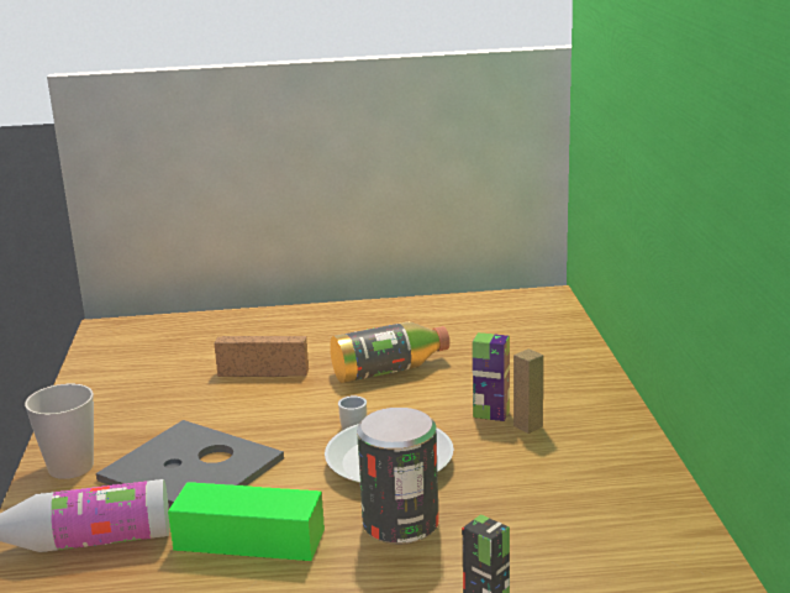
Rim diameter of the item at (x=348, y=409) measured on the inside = 0.027 metres
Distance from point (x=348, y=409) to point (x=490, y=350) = 0.170 metres
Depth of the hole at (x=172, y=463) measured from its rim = 0.006 metres
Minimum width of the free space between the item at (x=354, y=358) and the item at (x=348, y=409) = 0.075 metres
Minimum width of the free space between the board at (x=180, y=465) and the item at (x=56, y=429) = 0.020 metres
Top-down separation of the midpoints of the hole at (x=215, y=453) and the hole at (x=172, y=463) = 0.047 metres
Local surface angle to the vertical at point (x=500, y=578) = 0 degrees
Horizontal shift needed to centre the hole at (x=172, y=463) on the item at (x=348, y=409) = 0.206 metres
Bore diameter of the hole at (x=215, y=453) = 0.038 metres
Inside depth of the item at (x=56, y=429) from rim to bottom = 0.080 metres
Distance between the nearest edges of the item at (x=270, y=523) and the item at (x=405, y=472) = 0.037 metres
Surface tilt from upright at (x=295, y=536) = 0 degrees
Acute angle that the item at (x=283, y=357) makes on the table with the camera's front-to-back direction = 85 degrees
